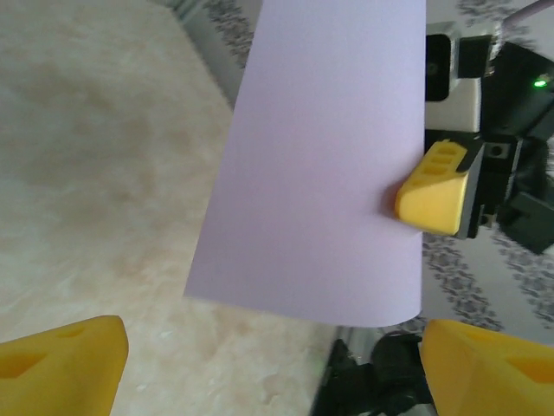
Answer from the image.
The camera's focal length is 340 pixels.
i need the depth for pixel (x=499, y=354)
I need it in m. Round it.
=> 0.07
i need the depth for pixel (x=124, y=296)
I need it in m. Round it.
=> 0.32
i need the depth for pixel (x=514, y=345)
I need it in m. Round it.
=> 0.07
i need the depth for pixel (x=510, y=258)
I need it in m. Round it.
=> 0.68
i need the depth for pixel (x=525, y=361)
I need it in m. Round it.
=> 0.07
i need the depth for pixel (x=359, y=388)
I need it in m. Round it.
=> 0.48
